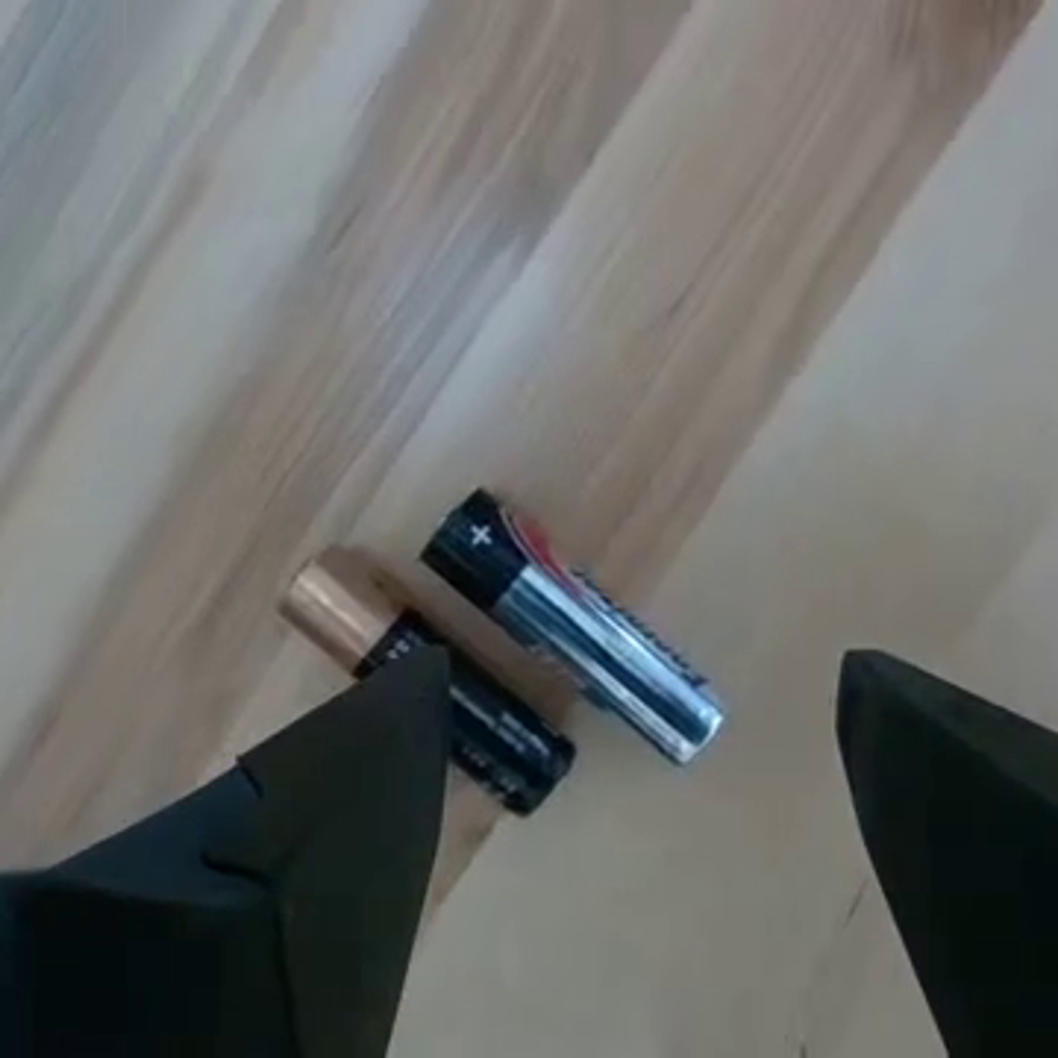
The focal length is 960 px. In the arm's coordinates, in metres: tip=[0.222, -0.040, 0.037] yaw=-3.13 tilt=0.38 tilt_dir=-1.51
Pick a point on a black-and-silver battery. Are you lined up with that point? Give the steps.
Black-and-silver battery: pixel (495, 559)
Where the gripper would land: (633, 674)
Offset right in the picture ≈ -0.020 m
Offset up in the picture ≈ 0.017 m
Picture right, in the arm's axes = (cos(yaw), sin(yaw)) = (cos(-3.13), sin(-3.13)) = (-1.000, -0.012)
Picture up, in the arm's axes = (-sin(yaw), cos(yaw)) = (0.012, -1.000)
Move = offset right * picture right + offset up * picture up = -0.020 * (-1.000, -0.012) + 0.017 * (0.012, -1.000) = (0.020, -0.017) m
New position = tip + move = (0.222, -0.040) + (0.020, -0.017) = (0.242, -0.057) m
Distance to move = sqrt(0.020^2 + (-0.017)^2) = 0.026 m
Lined up (within 0.02 m)? 0.026 >= 0.02, so no
